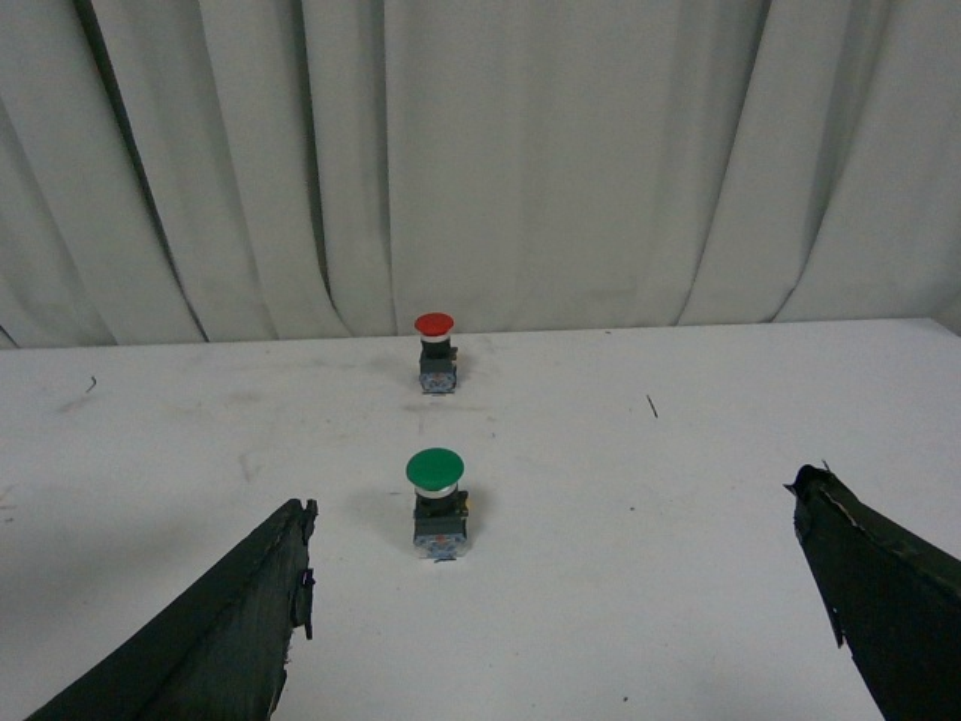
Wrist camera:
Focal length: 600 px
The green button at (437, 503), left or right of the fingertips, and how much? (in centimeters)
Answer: 3.8cm to the left
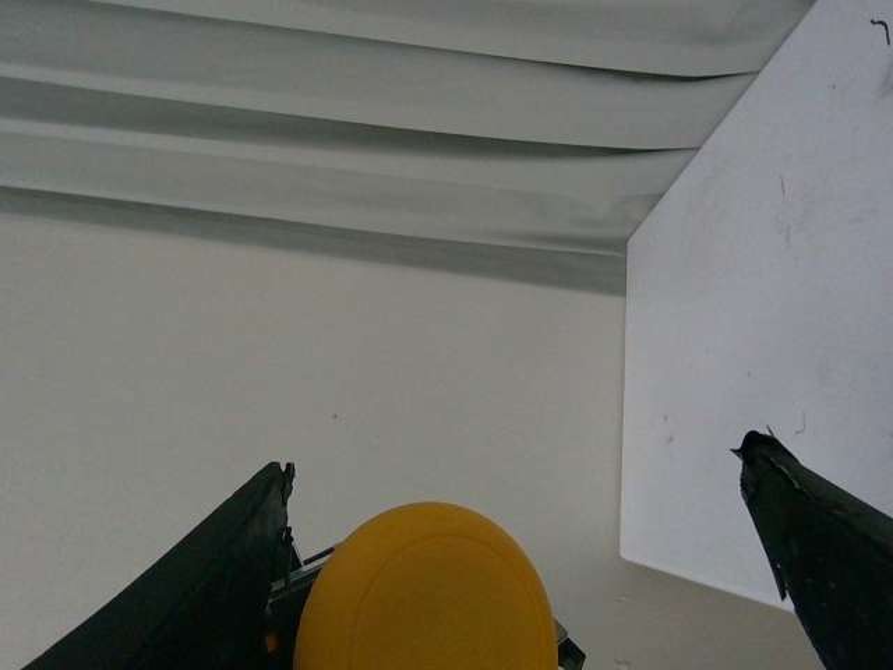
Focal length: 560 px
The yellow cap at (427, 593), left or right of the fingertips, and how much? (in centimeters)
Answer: 1.1cm to the left
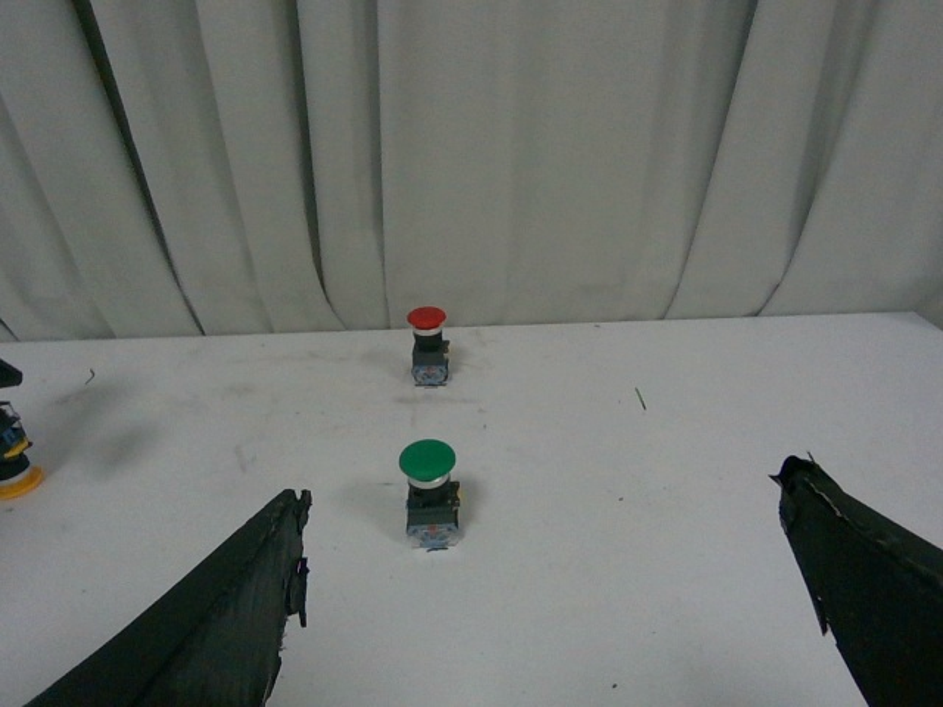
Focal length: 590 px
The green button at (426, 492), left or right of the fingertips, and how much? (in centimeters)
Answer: 4.0cm to the left
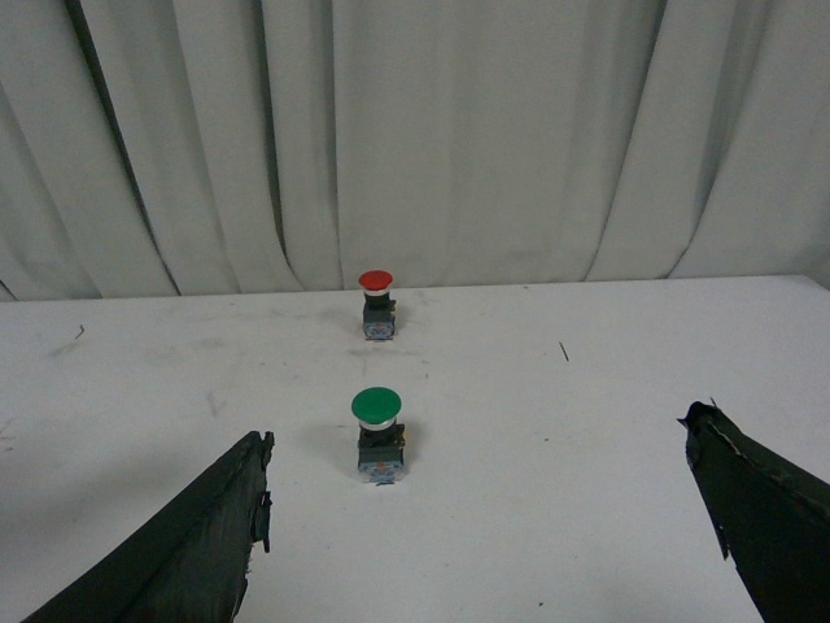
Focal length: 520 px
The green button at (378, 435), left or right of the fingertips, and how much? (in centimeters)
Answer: 3.8cm to the left
